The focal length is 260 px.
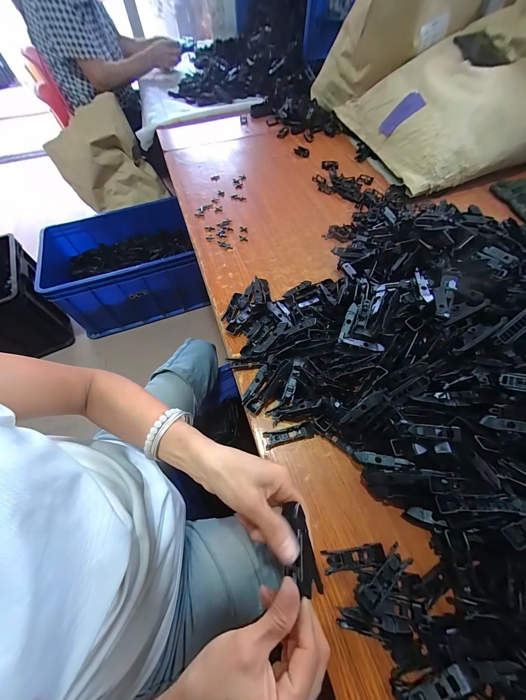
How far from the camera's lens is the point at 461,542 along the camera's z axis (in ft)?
0.898

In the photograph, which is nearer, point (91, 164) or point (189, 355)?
point (189, 355)

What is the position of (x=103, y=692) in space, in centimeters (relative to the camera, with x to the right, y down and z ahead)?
(-14.4, 31.1, 23.3)

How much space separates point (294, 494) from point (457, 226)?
0.459 meters

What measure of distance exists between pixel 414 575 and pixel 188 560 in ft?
0.983

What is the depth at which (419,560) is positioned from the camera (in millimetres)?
287

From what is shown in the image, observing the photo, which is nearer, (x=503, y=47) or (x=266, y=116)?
(x=503, y=47)

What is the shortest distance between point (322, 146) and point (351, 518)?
0.905m

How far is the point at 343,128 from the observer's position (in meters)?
0.775

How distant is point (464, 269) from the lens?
1.181 feet

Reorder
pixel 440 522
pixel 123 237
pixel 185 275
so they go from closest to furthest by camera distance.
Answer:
pixel 440 522
pixel 185 275
pixel 123 237

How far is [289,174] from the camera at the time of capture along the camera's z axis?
2.292ft

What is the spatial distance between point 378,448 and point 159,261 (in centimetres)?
93.8

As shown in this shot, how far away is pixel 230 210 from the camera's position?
62.5 cm

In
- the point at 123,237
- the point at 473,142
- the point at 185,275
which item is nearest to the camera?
the point at 473,142

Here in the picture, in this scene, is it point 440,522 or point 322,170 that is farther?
point 322,170

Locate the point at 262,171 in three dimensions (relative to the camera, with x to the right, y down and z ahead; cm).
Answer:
(-0.1, -49.4, 71.4)

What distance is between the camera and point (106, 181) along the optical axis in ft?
3.720

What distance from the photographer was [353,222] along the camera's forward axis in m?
0.579

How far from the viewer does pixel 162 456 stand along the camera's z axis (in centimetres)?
28.3

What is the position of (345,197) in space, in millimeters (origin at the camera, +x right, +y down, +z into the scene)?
(200, -374, 630)

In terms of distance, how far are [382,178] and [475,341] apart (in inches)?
21.57

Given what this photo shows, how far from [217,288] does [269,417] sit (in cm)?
26.8
